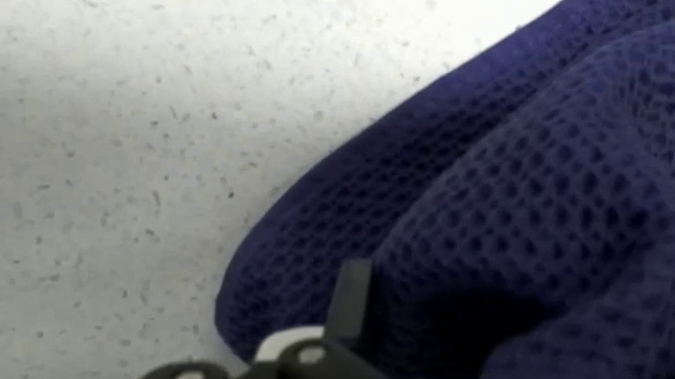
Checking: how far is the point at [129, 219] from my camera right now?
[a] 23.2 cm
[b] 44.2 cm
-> a
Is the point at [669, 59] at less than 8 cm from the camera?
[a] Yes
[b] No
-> b
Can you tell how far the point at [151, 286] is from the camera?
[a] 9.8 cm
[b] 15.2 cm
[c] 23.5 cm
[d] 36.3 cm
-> c
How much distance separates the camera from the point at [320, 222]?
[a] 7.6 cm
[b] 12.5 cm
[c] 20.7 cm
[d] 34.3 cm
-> c
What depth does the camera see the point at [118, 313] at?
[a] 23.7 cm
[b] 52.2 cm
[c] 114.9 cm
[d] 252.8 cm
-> a
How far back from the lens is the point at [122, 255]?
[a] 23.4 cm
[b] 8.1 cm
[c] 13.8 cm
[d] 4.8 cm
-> a
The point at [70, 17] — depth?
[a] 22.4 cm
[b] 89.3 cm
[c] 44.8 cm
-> a
